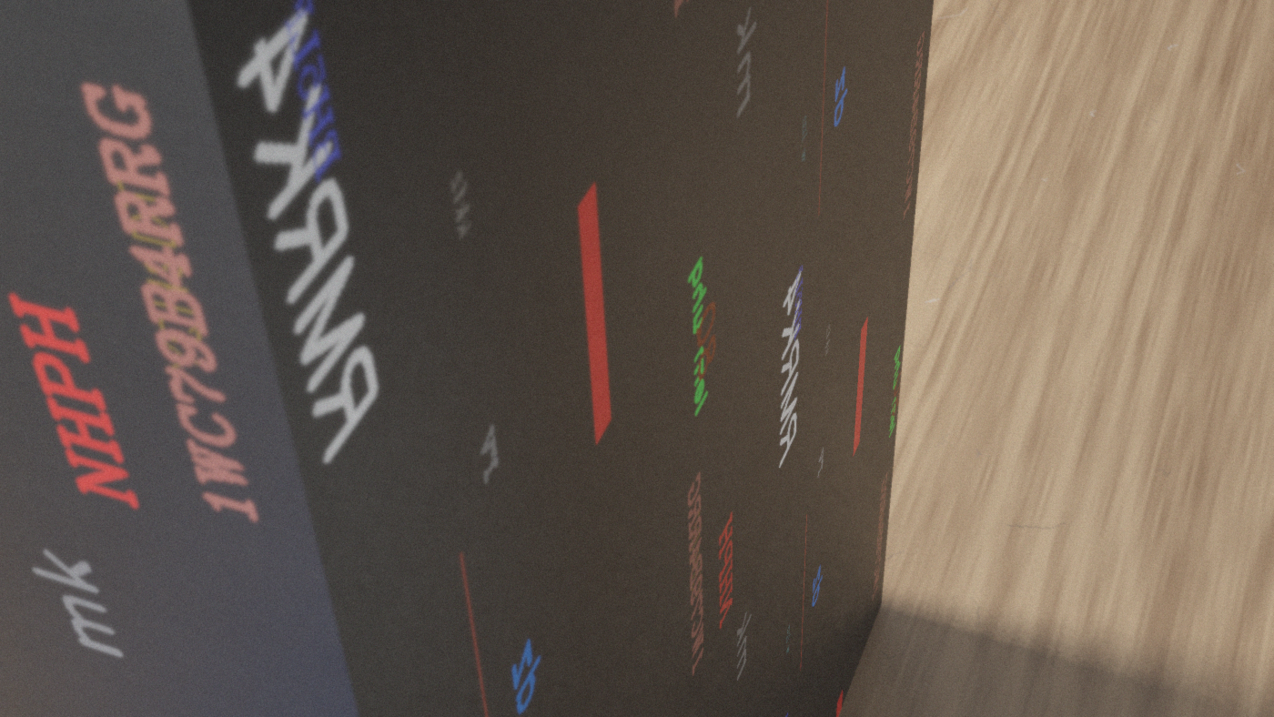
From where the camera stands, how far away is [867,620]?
395mm

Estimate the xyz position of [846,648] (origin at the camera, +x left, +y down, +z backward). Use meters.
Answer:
(-0.044, 0.060, -0.377)

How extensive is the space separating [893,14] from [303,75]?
0.175 meters

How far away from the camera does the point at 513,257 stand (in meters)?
0.153

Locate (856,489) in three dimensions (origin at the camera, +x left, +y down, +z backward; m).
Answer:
(-0.042, 0.025, -0.342)

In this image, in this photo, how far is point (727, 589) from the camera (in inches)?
10.20

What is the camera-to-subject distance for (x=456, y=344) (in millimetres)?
146

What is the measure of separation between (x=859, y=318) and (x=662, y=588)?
0.310ft

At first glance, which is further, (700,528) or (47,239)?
(700,528)

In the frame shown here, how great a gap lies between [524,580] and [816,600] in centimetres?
16.2

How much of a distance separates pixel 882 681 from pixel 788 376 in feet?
0.495

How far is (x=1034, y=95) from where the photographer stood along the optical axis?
0.553m

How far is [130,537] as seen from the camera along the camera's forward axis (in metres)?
0.140

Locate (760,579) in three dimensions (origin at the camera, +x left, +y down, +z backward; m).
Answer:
(-0.019, 0.034, -0.279)

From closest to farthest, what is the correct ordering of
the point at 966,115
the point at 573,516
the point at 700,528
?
the point at 573,516, the point at 700,528, the point at 966,115

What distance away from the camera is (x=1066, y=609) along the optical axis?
1.338 ft

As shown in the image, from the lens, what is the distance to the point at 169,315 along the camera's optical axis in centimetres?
11.9

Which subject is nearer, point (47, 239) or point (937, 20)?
point (47, 239)

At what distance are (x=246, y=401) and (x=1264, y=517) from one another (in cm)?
35.1

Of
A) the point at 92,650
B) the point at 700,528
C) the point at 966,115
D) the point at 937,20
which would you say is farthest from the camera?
the point at 937,20

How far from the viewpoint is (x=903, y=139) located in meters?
0.305

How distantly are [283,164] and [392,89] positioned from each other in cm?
1.4
